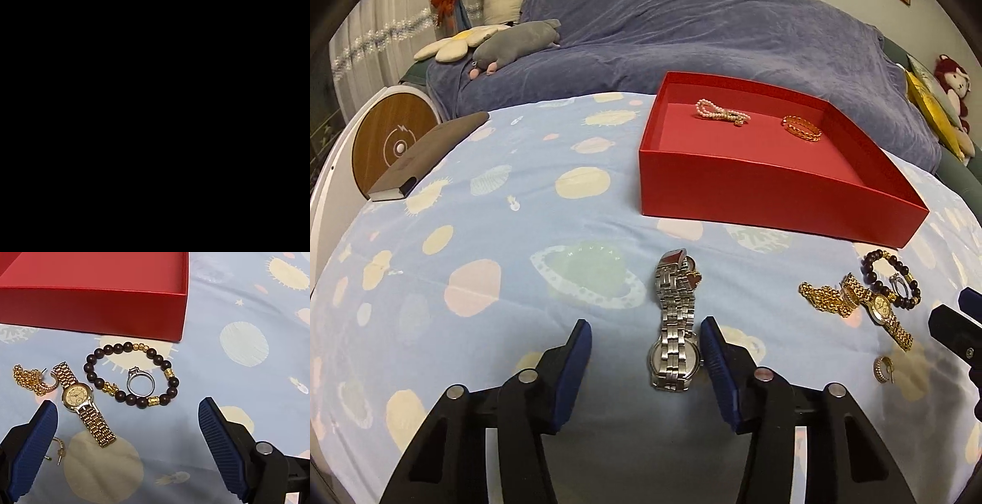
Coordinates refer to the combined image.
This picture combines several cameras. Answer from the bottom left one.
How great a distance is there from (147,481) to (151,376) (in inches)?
3.08

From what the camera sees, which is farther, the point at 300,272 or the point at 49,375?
the point at 300,272

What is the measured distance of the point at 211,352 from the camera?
19.4 cm

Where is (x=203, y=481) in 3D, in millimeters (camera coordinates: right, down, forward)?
(32, 67, 142)

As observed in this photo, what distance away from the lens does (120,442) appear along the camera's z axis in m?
0.154

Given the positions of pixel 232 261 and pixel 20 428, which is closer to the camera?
pixel 20 428

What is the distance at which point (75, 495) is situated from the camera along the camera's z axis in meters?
0.133

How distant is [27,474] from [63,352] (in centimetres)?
13.2

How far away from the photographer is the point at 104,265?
0.252m

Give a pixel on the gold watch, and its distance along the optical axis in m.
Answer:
[82,403], 0.162 m

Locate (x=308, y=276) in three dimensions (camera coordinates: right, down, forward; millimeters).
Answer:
(220, -126, 260)

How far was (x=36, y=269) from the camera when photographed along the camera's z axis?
0.251m

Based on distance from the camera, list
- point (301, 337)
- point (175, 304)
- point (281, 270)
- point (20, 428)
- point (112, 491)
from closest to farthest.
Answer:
point (20, 428) < point (112, 491) < point (175, 304) < point (301, 337) < point (281, 270)

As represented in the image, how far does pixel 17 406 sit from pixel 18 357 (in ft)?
0.159

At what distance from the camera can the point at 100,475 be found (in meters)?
0.142

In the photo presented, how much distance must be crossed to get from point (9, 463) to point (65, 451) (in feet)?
0.269

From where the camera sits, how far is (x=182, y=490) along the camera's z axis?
5.46 inches

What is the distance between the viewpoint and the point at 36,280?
0.785 ft
